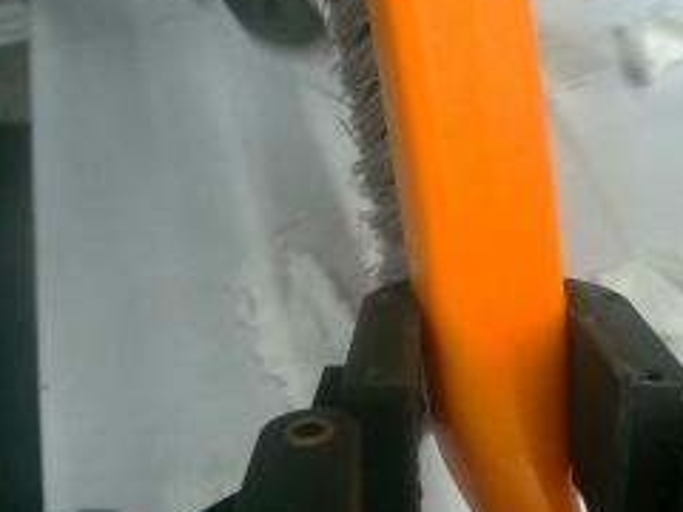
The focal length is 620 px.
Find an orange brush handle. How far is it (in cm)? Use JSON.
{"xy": [451, 7], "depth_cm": 8.0}
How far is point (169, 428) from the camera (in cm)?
19.2
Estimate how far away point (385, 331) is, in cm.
8.7
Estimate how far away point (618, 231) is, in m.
0.219
